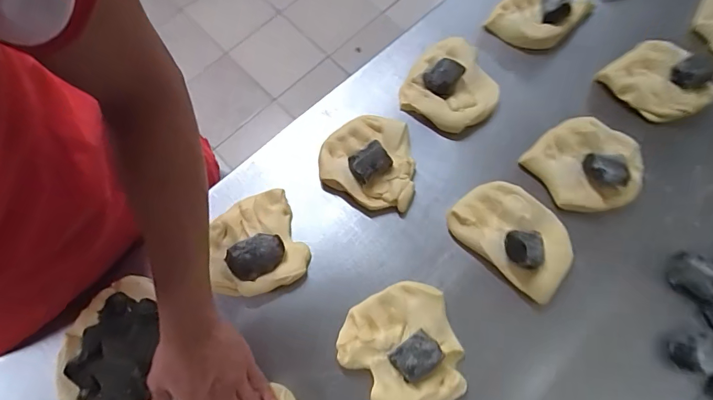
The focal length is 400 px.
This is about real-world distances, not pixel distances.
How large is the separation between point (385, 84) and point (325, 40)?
110.7 centimetres

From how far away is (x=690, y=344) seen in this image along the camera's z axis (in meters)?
0.470

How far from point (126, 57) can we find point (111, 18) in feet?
0.089

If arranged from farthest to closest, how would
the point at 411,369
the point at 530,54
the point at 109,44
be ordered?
the point at 530,54 → the point at 411,369 → the point at 109,44

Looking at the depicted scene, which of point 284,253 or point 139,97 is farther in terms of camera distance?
point 284,253

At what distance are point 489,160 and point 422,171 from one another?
105mm

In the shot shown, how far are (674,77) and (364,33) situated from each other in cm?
121.7

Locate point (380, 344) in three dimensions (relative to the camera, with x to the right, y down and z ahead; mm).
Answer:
(28, 172, 480)

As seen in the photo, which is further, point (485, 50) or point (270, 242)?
point (485, 50)

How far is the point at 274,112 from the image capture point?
154.8 cm

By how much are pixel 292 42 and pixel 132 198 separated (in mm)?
1390

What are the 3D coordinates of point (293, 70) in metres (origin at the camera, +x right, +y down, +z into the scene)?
(-0.249, -0.512, 1.594)

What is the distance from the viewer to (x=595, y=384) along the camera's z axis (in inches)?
21.03

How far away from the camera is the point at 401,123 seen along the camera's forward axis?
22.39 inches

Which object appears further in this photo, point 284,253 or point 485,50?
point 485,50

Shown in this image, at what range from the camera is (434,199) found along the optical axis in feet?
1.837

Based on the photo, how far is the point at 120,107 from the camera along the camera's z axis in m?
0.313

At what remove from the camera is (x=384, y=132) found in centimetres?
57.0

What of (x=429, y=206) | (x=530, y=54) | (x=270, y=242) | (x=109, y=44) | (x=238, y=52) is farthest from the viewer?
(x=238, y=52)

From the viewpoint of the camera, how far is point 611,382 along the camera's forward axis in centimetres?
52.6

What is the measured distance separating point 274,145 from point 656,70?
55.9cm

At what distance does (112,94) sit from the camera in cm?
30.6

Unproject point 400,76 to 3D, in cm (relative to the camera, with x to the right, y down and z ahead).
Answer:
(6.6, -18.7, 61.2)
